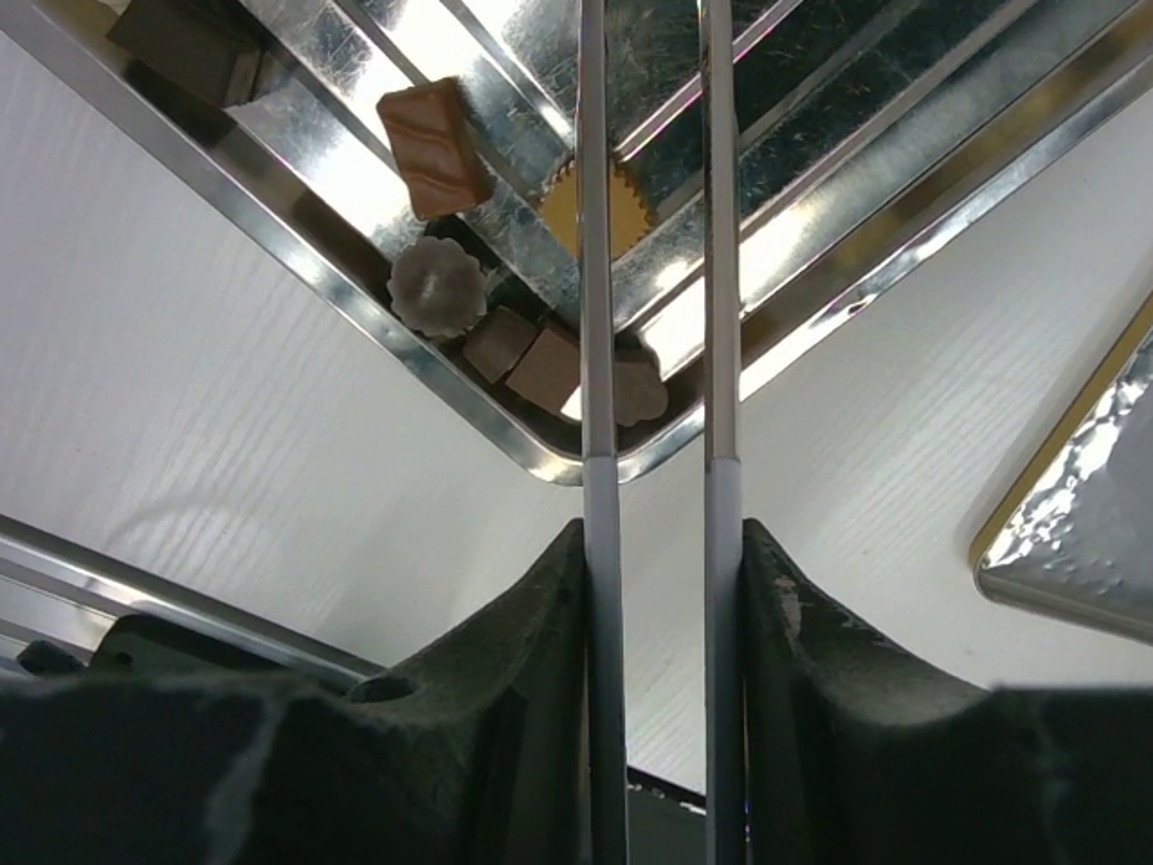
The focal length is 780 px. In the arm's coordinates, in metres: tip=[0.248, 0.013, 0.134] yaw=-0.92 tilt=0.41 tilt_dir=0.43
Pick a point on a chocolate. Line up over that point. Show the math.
Chocolate: at (438, 163)
Spot straight below the gripper: (634, 316)
Offset right in the picture ≈ -0.053 m
Offset up in the picture ≈ 0.053 m
Picture right, in the arm's axes = (cos(yaw), sin(yaw)) = (cos(-0.92), sin(-0.92)) = (0.606, -0.796)
Picture up, in the arm's axes = (-sin(yaw), cos(yaw)) = (0.796, 0.606)
Move = offset right × picture right + offset up × picture up = -0.053 × (0.606, -0.796) + 0.053 × (0.796, 0.606) = (0.010, 0.074) m
New position = tip + move = (0.248, 0.013) + (0.010, 0.074) = (0.258, 0.087) m
Length of the move = √(0.010² + 0.074²) = 0.075 m
Lined up before moving (within 0.02 m)? 0.075 ≥ 0.02, so no
